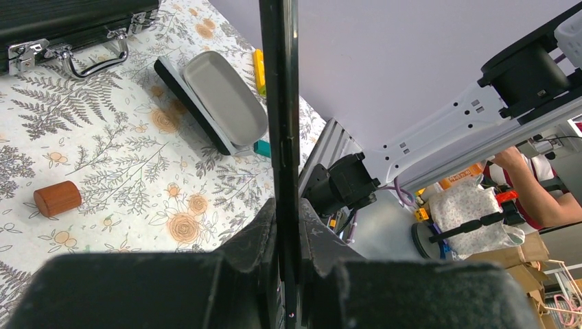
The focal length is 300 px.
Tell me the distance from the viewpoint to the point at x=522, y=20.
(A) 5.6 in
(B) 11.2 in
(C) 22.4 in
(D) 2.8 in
(C)
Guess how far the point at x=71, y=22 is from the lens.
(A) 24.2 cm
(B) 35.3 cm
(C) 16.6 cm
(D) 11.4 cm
(B)
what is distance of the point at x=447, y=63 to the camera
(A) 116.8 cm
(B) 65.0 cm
(B)
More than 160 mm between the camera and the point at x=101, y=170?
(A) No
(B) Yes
(B)
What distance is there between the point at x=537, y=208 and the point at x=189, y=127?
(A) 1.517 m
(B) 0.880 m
(B)
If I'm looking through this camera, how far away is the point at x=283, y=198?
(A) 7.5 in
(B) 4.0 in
(B)
